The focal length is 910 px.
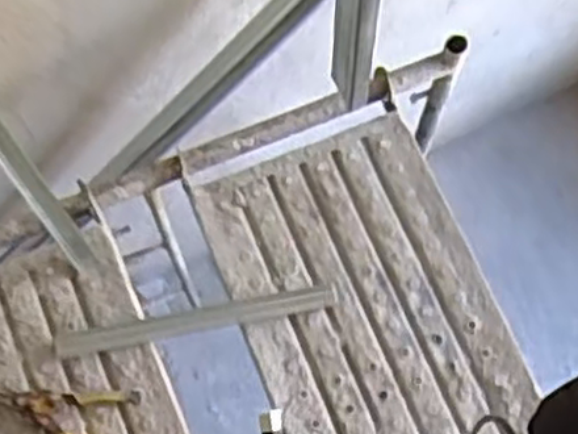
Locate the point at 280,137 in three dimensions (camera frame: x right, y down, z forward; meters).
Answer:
(-0.015, -0.144, 1.659)

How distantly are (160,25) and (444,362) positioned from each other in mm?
989

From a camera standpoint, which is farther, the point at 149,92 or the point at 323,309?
the point at 149,92

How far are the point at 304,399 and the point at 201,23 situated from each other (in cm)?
93.5

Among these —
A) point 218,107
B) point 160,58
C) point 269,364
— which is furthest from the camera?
point 218,107

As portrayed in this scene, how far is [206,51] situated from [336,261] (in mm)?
756

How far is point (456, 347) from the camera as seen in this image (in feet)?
5.01

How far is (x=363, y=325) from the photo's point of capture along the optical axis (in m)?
1.52

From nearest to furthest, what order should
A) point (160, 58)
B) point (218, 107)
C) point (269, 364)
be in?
point (269, 364) < point (160, 58) < point (218, 107)

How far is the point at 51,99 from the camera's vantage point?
6.902 ft

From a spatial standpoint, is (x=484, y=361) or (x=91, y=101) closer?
(x=484, y=361)

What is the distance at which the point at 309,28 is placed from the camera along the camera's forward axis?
2.13 meters

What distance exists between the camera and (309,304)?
152.7cm

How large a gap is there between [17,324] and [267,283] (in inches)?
16.85

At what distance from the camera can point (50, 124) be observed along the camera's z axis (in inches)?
85.72

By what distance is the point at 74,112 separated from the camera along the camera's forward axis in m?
2.17

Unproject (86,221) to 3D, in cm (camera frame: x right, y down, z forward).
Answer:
(-36.2, 0.8, 162.7)

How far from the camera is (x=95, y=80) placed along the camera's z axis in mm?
2114

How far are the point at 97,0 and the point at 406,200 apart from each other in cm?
75.7

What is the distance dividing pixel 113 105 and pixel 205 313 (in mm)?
864

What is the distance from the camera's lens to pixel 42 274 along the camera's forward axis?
61.19 inches

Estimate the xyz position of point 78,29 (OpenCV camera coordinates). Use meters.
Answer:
(-0.438, -0.388, 1.911)

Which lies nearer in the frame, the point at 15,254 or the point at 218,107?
the point at 15,254
